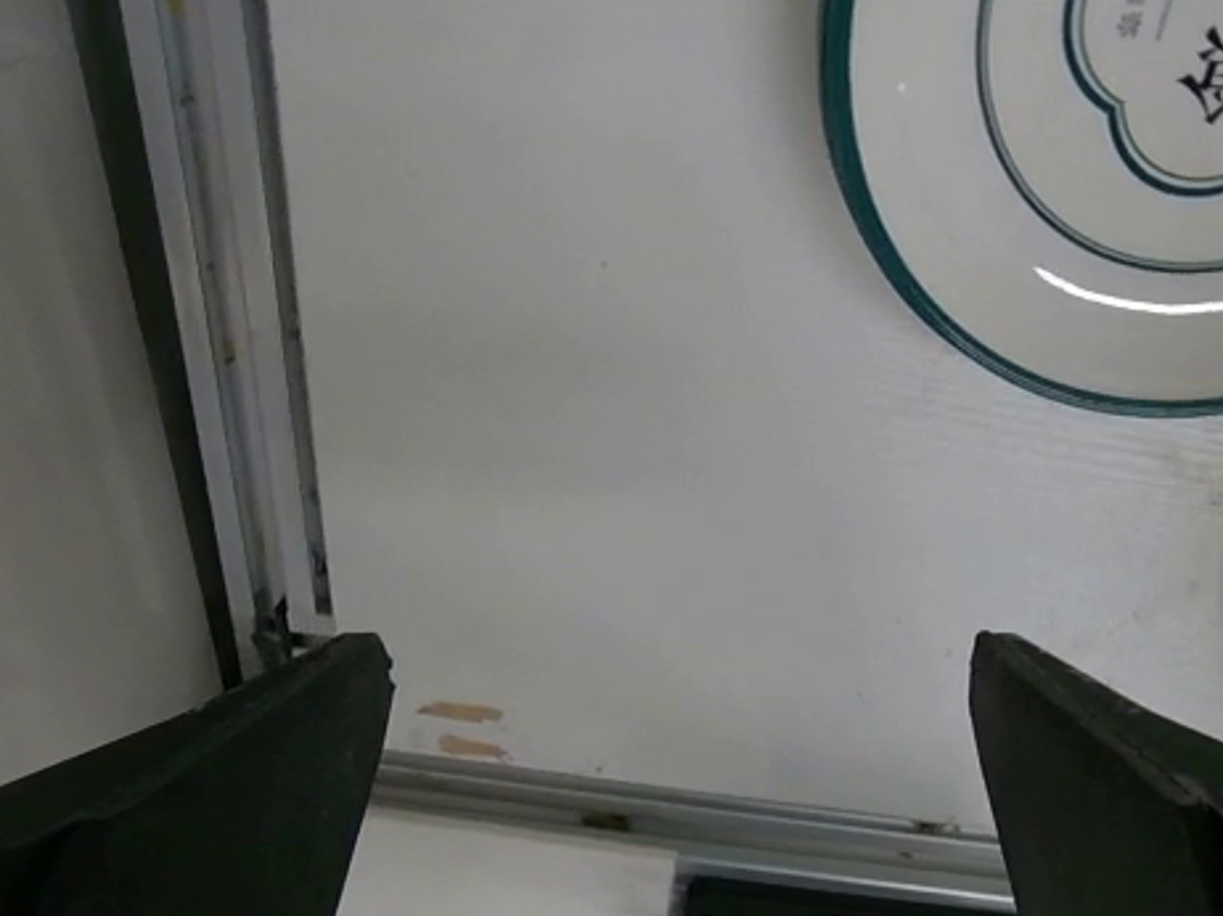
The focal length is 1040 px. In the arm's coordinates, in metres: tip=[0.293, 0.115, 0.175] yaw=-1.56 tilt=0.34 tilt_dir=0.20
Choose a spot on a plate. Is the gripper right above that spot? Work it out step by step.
Plate: pixel (1176, 149)
Where the gripper would land: (729, 290)
Error right in the picture ≈ 0.110 m
Error up in the picture ≈ 0.040 m
Picture right, in the arm's axes = (cos(yaw), sin(yaw)) = (cos(-1.56), sin(-1.56)) = (0.011, -1.000)
Picture up, in the arm's axes = (-sin(yaw), cos(yaw)) = (1.000, 0.011)
Move = error right × picture right + error up × picture up = 0.110 × (0.011, -1.000) + 0.040 × (1.000, 0.011) = (0.041, -0.110) m
Target = tip + move = (0.293, 0.115) + (0.041, -0.110) = (0.334, 0.005) m
Length of the move = √(0.041² + (-0.110)²) = 0.117 m
Lined up (within 0.02 m)? 0.117 ≥ 0.02, so no
